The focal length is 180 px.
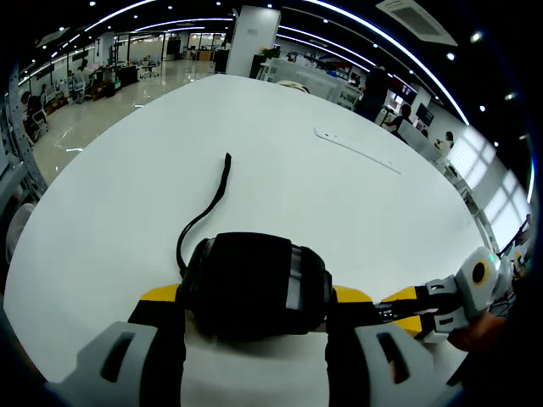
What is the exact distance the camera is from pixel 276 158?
0.892 feet

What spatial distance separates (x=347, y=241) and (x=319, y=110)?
0.557 metres

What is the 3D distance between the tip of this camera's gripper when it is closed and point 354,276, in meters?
0.110

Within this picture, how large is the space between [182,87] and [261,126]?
0.395m

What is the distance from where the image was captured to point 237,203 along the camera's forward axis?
197 mm

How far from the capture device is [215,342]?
0.104m

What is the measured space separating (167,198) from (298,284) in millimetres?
168

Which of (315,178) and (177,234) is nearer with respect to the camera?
(177,234)

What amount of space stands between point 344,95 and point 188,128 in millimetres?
3084

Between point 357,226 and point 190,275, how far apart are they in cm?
21.5

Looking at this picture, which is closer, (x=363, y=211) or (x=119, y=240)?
(x=119, y=240)

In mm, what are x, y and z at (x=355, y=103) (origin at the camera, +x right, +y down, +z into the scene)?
(1525, -1737, 2298)

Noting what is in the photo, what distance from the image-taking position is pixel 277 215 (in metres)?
0.199

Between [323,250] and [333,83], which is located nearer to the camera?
[323,250]

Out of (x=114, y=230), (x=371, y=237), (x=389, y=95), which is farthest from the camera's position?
(x=389, y=95)

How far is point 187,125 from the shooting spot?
290mm

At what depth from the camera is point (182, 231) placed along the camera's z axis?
0.147 m

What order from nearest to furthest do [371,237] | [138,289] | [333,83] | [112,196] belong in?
[138,289] < [112,196] < [371,237] < [333,83]

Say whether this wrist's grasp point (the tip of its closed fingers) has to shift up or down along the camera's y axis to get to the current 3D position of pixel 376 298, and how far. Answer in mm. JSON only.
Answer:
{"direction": "down", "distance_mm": 44}

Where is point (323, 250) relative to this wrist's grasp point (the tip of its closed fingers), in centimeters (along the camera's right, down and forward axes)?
(6.1, -1.2, 6.7)

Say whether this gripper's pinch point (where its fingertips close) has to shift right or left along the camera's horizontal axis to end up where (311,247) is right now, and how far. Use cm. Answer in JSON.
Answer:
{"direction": "right", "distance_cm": 4.7}

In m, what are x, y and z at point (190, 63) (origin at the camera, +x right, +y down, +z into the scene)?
(-2.174, -4.281, 3.642)

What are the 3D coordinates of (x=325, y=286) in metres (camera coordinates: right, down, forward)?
(0.031, 0.040, 0.080)

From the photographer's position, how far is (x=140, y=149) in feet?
0.720

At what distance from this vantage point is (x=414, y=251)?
21.8 centimetres

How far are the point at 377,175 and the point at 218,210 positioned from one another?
13.96 inches

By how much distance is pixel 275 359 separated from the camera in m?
0.103
